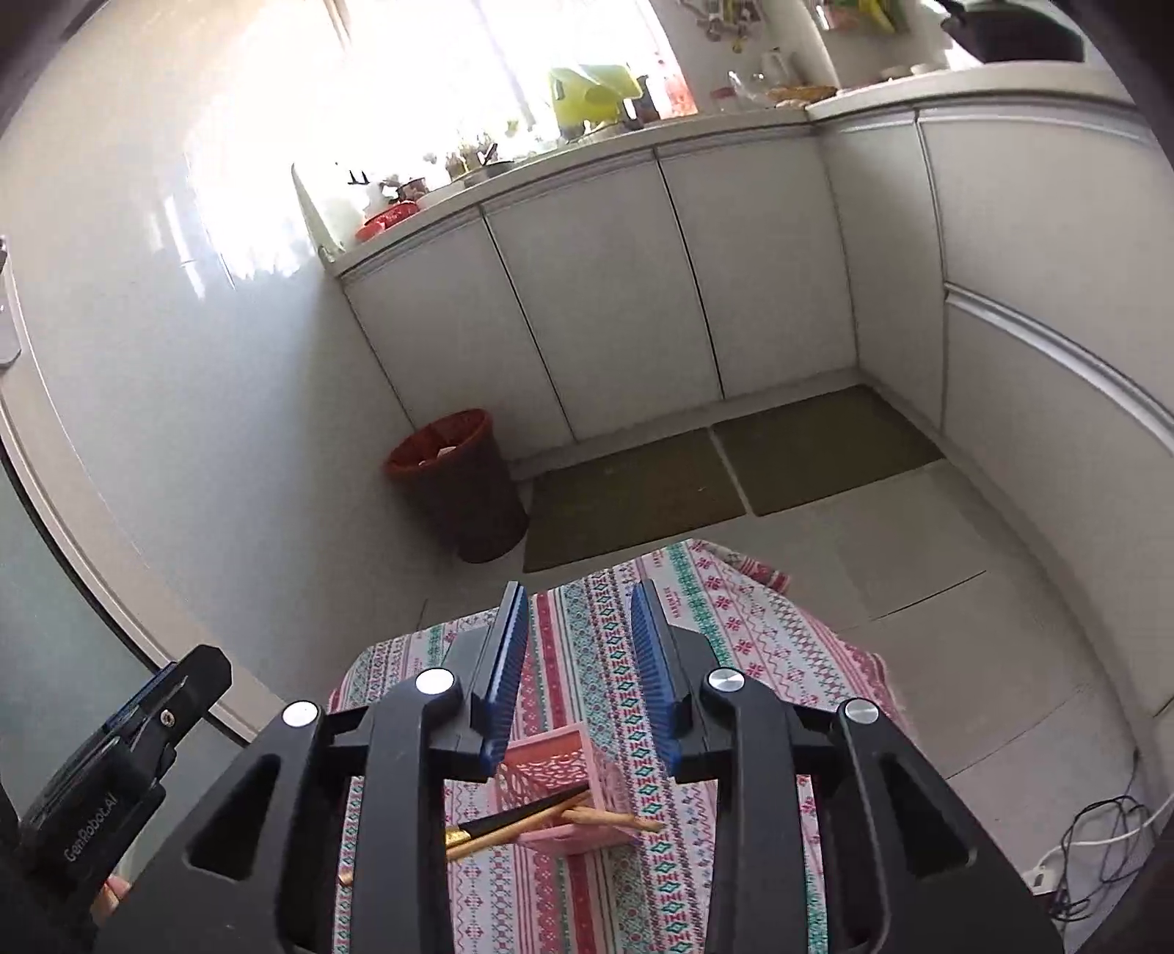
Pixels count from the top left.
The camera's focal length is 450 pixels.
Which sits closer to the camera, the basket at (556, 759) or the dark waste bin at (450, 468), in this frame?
basket
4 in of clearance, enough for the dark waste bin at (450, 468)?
no
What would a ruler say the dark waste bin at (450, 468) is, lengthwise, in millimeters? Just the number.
371
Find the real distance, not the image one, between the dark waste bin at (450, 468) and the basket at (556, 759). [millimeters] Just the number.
716
